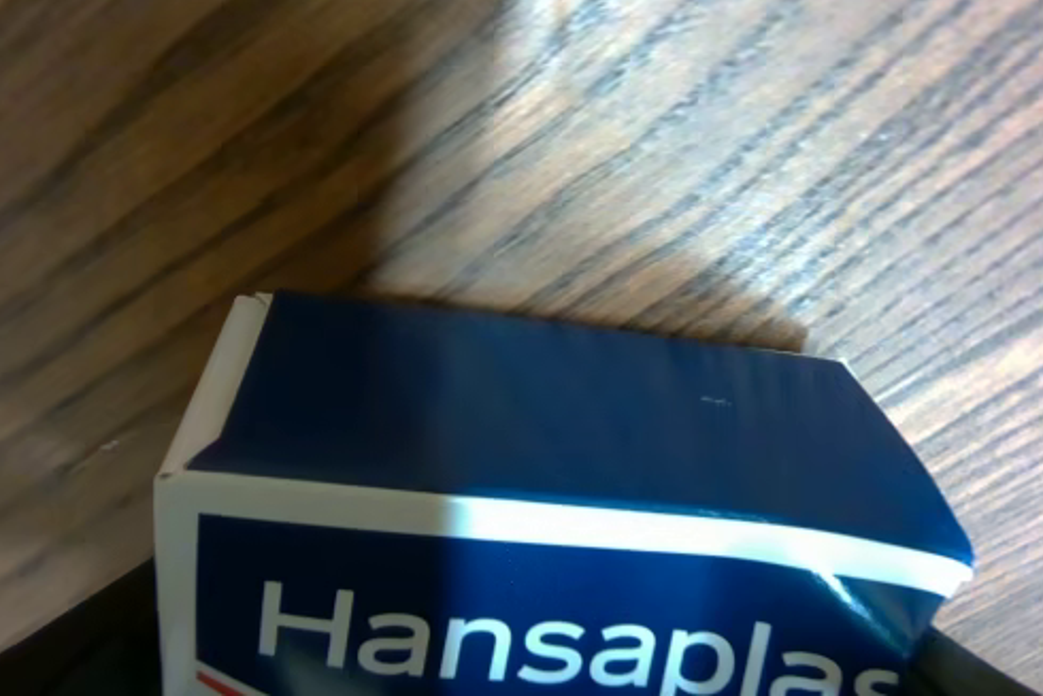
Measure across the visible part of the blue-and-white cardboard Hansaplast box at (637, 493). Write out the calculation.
True size ~ 7.1 cm
Edges: (156, 493), (939, 493)
Size in the image = 939 - 156 = 783 px
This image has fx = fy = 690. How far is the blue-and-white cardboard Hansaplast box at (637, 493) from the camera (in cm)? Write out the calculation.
Distance from the camera = focal length * true size / size in the image = 690 * 7.1 / 783 = 6.3 cm
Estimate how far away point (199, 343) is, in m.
0.08
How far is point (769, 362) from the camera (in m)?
0.09
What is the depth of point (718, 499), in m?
0.06
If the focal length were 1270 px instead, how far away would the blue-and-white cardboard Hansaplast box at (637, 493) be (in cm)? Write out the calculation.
Distance from the camera = focal length * true size / size in the image = 1270 * 7.1 / 783 = 11.5 cm
